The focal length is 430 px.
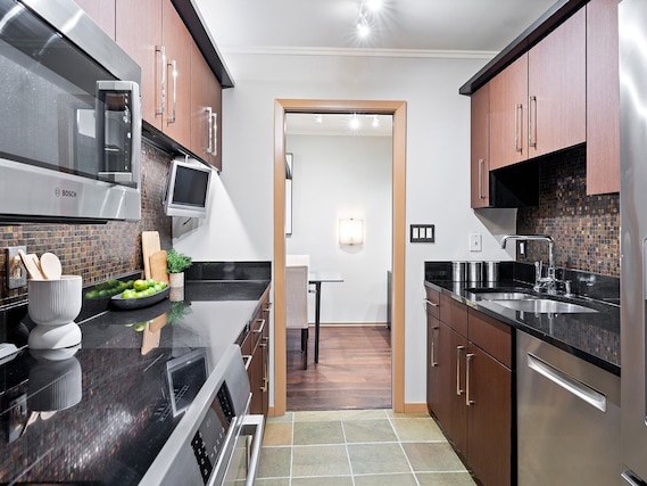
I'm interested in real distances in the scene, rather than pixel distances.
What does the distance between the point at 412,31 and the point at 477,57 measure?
591mm

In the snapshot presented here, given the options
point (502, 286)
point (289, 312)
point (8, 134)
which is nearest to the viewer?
point (8, 134)

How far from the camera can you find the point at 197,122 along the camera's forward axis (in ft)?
7.31

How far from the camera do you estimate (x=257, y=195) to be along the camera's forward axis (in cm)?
288

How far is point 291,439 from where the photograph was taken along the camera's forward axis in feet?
8.38

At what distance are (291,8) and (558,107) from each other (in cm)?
147

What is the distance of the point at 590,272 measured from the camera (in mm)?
2137

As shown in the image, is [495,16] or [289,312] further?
[289,312]

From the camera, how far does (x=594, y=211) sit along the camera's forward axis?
215 cm

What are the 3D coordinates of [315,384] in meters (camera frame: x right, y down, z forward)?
(-0.06, 1.12, 3.44)

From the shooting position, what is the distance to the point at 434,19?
8.06 feet

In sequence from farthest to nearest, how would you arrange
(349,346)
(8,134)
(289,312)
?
1. (349,346)
2. (289,312)
3. (8,134)

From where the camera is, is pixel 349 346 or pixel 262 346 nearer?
pixel 262 346

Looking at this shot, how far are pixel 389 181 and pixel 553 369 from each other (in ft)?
14.3

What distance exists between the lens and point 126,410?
802mm

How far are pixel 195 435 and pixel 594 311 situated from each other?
1764 mm

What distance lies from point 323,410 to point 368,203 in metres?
3.11

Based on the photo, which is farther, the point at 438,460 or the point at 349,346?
the point at 349,346

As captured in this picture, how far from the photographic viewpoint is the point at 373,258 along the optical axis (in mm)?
5527

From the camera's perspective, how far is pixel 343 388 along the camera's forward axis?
3328mm

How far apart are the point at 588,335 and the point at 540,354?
177 millimetres

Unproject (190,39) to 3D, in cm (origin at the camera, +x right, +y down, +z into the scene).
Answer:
(-63, -97, 210)

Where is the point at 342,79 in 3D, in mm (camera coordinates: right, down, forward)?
(131, -1093, 2896)
